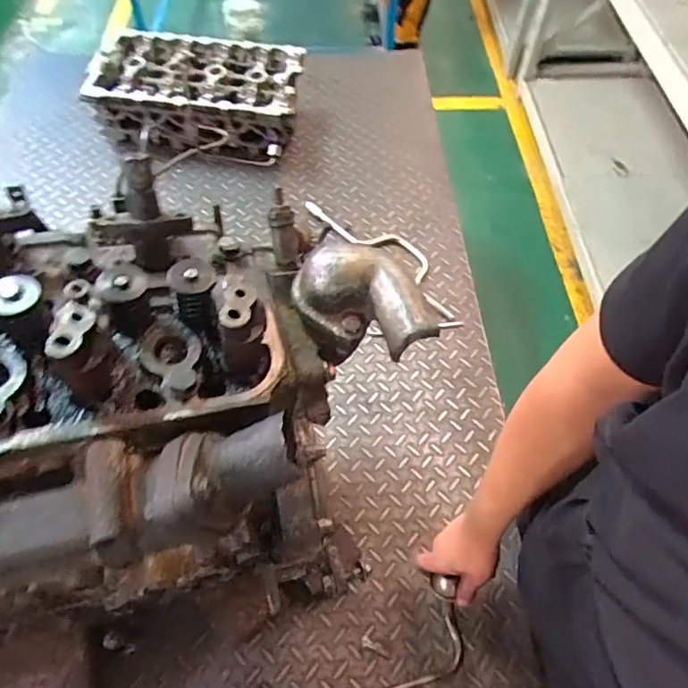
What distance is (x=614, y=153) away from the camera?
211.2 cm

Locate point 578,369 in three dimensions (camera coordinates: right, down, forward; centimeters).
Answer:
(19.8, 2.1, 43.7)

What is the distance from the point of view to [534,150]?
2211 mm

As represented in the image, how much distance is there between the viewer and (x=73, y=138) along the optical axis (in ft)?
4.091

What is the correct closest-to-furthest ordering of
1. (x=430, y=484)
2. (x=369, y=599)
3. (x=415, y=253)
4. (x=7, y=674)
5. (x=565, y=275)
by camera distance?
(x=7, y=674), (x=369, y=599), (x=430, y=484), (x=415, y=253), (x=565, y=275)

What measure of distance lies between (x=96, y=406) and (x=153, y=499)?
8.5 centimetres

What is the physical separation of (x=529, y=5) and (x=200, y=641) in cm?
249.1

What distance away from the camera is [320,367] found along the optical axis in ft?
1.243

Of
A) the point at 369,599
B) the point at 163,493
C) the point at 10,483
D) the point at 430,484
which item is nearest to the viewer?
the point at 163,493

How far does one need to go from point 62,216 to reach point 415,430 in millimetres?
877

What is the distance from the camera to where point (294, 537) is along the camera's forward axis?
50.2 centimetres

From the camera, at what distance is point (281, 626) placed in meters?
0.715

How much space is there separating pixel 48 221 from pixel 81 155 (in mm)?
216

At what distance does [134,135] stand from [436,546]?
1134 mm

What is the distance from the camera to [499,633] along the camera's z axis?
70.6cm

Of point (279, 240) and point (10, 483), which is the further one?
point (279, 240)

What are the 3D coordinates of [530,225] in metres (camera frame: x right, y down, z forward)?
(0.739, -0.470, 2.055)

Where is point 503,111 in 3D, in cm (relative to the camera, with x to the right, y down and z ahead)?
(73.5, -107.3, 238.9)

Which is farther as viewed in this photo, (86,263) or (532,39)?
(532,39)

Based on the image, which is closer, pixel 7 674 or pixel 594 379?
pixel 594 379

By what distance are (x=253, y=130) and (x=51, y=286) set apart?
3.026 feet

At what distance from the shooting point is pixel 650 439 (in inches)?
10.47

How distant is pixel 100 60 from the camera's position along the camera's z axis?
118.3 cm
